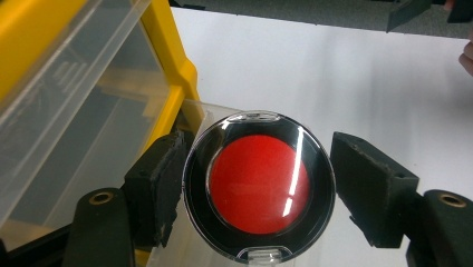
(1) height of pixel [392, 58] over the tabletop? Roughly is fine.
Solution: 0 mm.
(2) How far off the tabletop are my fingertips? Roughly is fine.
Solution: 152 mm.
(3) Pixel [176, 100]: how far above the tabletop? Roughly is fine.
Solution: 119 mm.
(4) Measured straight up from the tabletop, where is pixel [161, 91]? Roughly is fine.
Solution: 129 mm.
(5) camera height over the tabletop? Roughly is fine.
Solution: 257 mm.
